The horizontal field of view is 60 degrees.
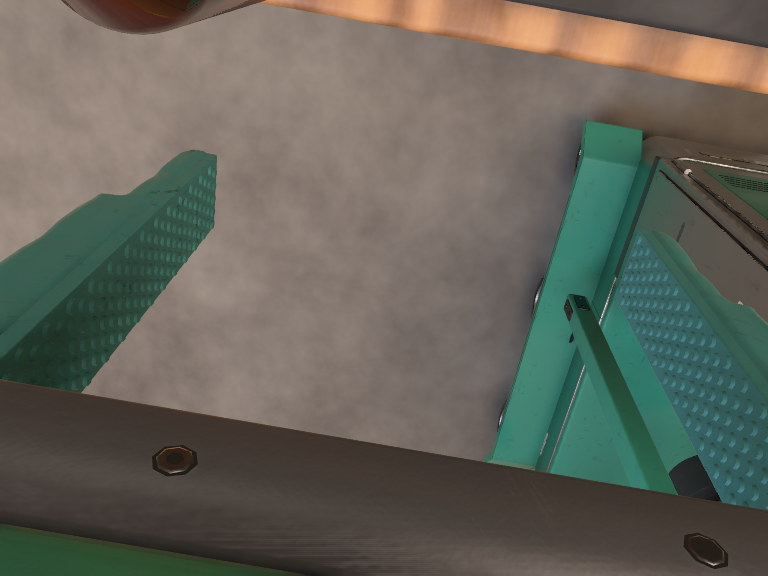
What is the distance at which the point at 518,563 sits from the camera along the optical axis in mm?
67

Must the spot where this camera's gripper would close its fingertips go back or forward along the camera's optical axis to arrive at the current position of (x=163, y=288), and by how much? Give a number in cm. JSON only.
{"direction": "back", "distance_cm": 3.8}

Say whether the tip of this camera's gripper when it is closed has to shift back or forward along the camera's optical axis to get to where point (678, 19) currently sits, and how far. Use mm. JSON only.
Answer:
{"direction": "forward", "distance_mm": 153}

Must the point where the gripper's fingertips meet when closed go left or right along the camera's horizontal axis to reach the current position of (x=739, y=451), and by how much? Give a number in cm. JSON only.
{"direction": "right", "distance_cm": 5.8}

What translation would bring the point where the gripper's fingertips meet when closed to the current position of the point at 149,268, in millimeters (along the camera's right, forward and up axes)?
(-67, -50, -14)

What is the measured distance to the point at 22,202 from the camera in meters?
1.271

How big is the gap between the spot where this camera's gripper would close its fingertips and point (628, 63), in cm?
24.6

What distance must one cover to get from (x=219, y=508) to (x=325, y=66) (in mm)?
1128

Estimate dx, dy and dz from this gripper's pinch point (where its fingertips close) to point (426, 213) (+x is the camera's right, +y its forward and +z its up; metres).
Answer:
(0.067, 1.021, 0.118)

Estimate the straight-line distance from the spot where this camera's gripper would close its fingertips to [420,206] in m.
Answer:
1.025

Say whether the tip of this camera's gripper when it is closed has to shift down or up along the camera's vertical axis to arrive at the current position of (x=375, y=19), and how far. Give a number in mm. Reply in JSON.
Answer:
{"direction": "up", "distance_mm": 136}

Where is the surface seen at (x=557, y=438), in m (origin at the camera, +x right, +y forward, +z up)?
(0.308, 1.182, -0.267)

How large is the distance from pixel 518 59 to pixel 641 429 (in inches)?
25.33

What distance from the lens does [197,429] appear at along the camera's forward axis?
3.02 inches

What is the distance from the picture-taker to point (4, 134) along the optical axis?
1.212 meters

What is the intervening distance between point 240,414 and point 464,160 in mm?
740

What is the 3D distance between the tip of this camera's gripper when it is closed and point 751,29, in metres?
0.270

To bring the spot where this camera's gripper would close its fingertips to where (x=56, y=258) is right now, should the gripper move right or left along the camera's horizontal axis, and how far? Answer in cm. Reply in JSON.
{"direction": "left", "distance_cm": 7.4}

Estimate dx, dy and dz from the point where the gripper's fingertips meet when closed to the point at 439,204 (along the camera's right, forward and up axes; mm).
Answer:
(90, 1011, 134)

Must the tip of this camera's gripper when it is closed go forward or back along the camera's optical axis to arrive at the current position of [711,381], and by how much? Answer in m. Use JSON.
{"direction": "back", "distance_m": 0.062}
